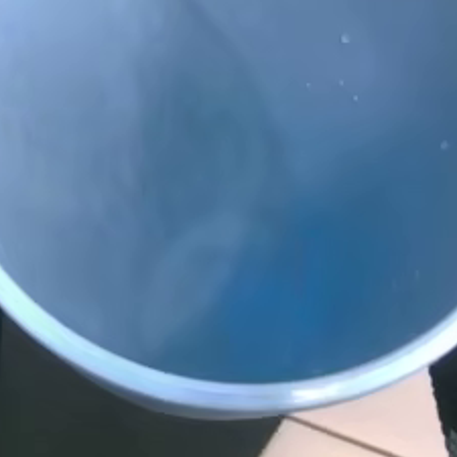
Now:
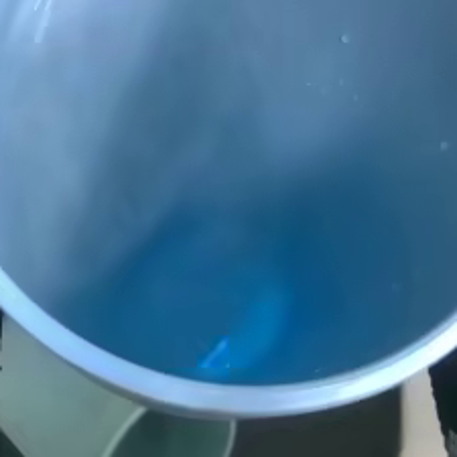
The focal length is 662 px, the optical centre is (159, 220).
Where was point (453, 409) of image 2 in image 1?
on the gripper
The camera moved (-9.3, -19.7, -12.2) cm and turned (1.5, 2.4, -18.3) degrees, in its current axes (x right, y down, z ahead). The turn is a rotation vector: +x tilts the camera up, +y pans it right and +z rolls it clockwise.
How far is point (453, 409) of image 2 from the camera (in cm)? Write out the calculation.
Same point in image 1: it moves with the camera, so can't triangulate
Estimated depth: about 9.2 cm
